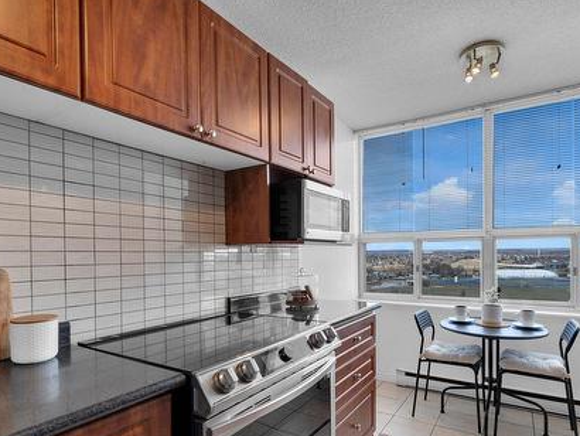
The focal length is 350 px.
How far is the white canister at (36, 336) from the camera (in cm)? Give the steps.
Edge pixels: (33, 314), (33, 364)
Physical size ~ 15.0 cm
Size in the image = 364 - 314 = 50 px
Depth = focal length * physical size / size in the image = 350 * 15.0 / 50 = 105.0 cm
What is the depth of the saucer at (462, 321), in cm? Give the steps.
Edge pixels: (447, 319), (474, 320)
Physical size ~ 20.3 cm
Size in the image = sqrt((474 - 447)**2 + (320 - 319)**2) = 27 px
Depth = focal length * physical size / size in the image = 350 * 20.3 / 27 = 263.1 cm
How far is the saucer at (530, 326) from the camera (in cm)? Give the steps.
Edge pixels: (512, 324), (544, 327)
Physical size ~ 22.7 cm
Size in the image = sqrt((544 - 512)**2 + (327 - 324)**2) = 32 px
Depth = focal length * physical size / size in the image = 350 * 22.7 / 32 = 248.3 cm
